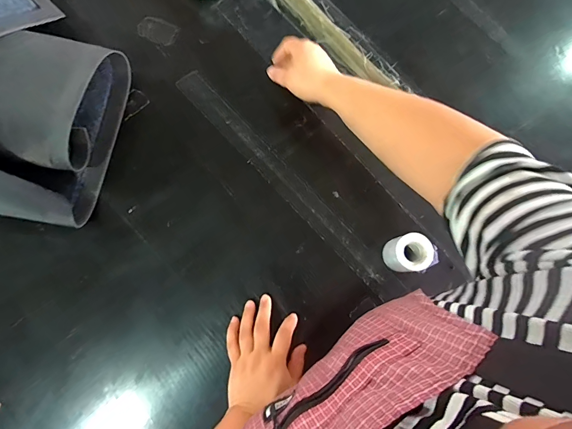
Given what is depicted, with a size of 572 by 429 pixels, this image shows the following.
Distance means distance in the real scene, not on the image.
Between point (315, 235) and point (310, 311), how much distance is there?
12.2 centimetres

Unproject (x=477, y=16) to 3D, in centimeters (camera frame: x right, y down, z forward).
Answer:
(36.3, -37.6, 65.1)

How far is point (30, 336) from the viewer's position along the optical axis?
0.523m

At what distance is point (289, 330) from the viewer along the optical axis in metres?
0.503

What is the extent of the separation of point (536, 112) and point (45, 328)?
0.902m

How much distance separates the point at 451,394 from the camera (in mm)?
238

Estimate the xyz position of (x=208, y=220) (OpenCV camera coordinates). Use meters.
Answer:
(-0.128, 0.010, 0.561)

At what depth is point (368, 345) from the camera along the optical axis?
32.0 cm

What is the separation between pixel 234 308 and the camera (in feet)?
1.748

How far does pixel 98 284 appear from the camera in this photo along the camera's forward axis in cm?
53.8

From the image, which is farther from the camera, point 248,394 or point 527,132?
point 527,132

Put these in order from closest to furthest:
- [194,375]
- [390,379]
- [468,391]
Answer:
1. [468,391]
2. [390,379]
3. [194,375]

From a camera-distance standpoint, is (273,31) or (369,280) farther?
(273,31)

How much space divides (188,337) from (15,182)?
0.335m

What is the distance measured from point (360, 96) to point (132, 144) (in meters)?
0.381

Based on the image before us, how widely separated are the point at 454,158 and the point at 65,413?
2.107 feet

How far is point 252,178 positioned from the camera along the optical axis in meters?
0.575

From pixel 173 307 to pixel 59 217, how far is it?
0.215 m

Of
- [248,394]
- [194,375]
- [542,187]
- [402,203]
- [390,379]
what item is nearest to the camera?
[390,379]

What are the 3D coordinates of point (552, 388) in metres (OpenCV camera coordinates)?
(0.159, 0.104, 0.205)

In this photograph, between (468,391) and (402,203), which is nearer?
(468,391)

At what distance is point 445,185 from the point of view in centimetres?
41.4

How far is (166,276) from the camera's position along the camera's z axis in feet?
1.773
